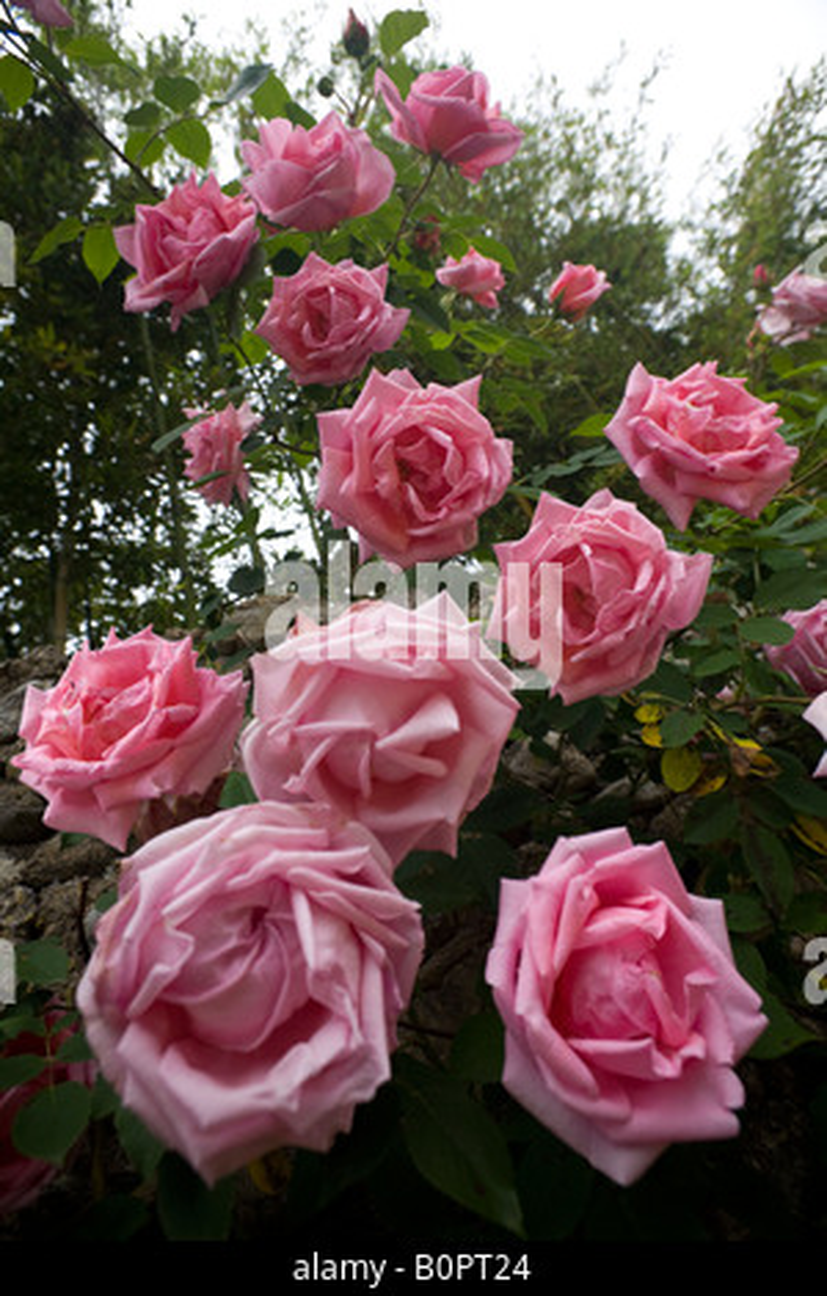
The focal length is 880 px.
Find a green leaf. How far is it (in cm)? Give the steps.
Position in the image: (458, 1145)
Opposite edges: (401, 1060), (519, 1233)
Size in pixels = sqrt((519 - 401)**2 + (1233 - 1060)**2) = 209 px
Physical size ~ 5.8 cm
Distance = focal length * physical size / size in pixels = 880 * 5.8 / 209 = 24.4 cm
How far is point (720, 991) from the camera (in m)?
0.242
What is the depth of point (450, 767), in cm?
24.8
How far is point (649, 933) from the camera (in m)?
0.247
